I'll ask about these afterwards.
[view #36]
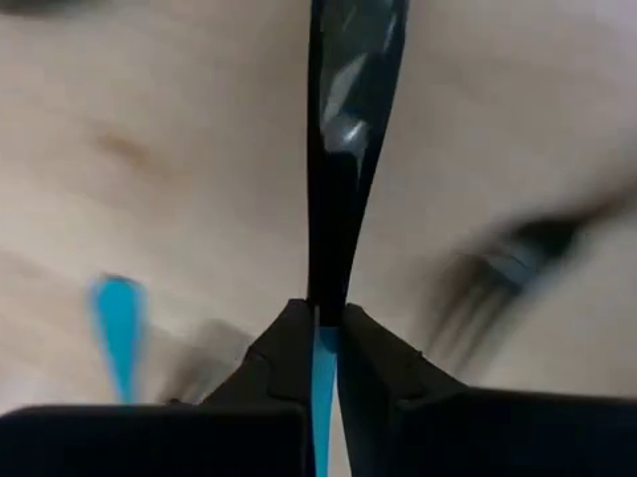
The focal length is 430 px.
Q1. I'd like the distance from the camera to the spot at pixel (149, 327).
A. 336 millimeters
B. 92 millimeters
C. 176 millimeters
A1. C.

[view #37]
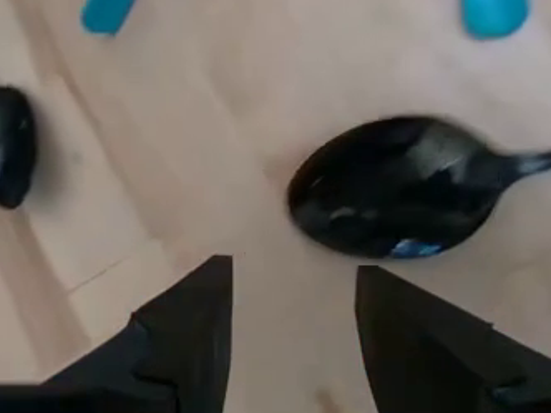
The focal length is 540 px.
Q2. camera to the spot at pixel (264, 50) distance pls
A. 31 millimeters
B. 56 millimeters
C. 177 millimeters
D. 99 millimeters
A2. C.

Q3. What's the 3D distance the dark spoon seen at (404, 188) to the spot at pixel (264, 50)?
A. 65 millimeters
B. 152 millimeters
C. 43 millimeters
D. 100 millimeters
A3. A.

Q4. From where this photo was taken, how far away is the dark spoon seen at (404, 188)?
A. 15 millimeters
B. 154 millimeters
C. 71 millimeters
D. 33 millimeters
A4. B.

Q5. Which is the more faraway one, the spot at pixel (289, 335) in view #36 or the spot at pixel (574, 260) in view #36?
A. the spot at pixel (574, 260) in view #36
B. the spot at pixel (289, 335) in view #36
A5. A.

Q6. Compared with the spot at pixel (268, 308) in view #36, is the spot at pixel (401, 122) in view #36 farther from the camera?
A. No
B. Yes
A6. A.

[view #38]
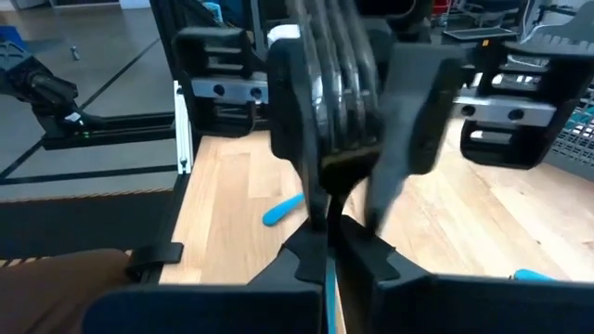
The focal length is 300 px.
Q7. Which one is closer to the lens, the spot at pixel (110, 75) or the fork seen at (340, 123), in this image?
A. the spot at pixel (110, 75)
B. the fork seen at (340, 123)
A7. B.

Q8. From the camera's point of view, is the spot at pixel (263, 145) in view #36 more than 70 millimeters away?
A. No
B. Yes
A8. B.

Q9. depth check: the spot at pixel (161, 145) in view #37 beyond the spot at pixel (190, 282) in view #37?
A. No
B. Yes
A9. B.

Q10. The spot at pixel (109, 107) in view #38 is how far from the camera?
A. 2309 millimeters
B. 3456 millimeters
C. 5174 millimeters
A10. A.

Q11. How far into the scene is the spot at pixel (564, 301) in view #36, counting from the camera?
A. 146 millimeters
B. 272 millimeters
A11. A.

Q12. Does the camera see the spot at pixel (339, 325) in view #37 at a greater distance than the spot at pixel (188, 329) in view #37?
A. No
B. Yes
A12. B.

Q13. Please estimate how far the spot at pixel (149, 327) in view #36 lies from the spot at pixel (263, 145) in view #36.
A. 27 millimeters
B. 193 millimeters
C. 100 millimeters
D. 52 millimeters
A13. C.

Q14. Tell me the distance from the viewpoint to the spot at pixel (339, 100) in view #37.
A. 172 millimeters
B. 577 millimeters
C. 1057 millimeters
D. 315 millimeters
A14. A.

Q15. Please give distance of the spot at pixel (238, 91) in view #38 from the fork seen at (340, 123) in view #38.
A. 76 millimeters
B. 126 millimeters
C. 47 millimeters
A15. A.

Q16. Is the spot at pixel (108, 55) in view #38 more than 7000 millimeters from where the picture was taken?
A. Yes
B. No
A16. B.

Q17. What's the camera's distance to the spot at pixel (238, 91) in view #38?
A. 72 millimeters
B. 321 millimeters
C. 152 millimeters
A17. C.

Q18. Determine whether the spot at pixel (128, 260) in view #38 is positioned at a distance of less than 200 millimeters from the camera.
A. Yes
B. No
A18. B.

